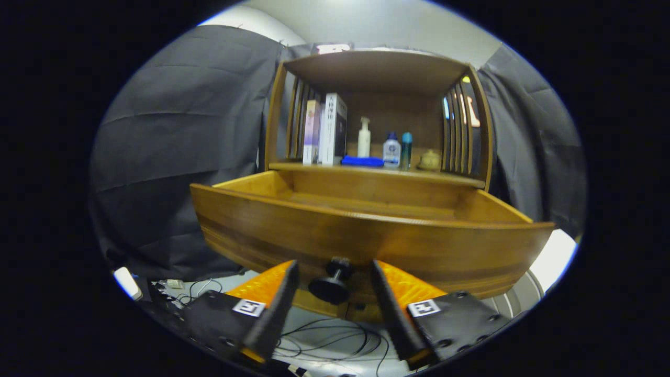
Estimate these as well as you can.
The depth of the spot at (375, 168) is 16.6 inches.
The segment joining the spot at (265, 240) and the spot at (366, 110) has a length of 26.9 inches.
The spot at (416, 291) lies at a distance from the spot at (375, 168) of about 14.5 inches.
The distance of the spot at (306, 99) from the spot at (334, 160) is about 11.5 inches.
